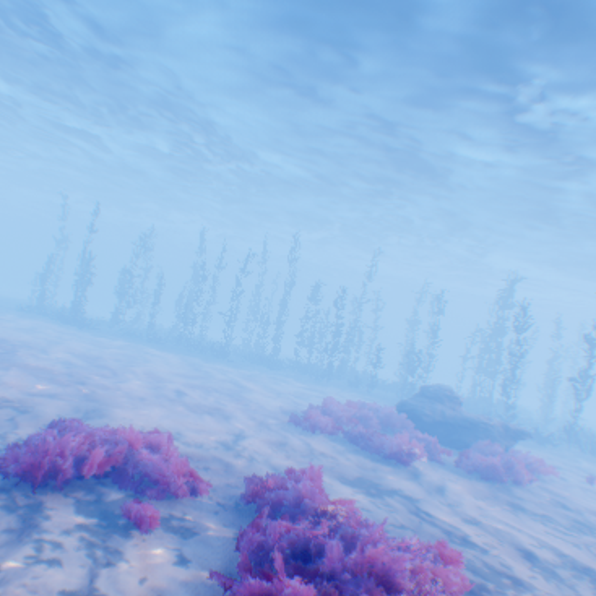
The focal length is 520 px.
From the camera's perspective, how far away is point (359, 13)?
1733 centimetres

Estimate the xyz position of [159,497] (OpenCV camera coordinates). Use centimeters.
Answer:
(-187, 269, 662)

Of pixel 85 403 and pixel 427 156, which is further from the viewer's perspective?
pixel 427 156

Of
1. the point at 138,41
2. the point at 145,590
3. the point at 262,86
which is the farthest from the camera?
the point at 262,86

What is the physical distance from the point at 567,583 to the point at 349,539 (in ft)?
12.3

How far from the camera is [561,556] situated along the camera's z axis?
841cm

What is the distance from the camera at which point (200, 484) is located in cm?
724

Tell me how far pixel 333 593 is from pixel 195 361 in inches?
845

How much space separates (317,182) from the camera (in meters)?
36.6

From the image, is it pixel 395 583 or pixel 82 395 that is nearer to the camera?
pixel 395 583

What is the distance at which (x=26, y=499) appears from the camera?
222 inches

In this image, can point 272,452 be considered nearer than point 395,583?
No

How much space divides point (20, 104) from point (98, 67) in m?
11.0

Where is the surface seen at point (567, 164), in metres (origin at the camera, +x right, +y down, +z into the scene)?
(12.25, -5.98, 25.95)

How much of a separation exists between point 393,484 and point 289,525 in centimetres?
538

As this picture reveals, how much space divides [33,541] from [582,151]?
25903 mm

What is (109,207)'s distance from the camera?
64.9 meters

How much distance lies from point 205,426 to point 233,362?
57.3 ft

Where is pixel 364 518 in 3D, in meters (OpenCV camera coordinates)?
(0.74, 2.56, 5.89)

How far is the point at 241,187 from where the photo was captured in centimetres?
4197

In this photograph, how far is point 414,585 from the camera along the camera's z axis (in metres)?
4.90

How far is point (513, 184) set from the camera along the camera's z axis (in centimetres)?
2978

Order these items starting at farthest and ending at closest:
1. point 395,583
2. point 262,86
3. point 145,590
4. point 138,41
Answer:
point 262,86, point 138,41, point 395,583, point 145,590
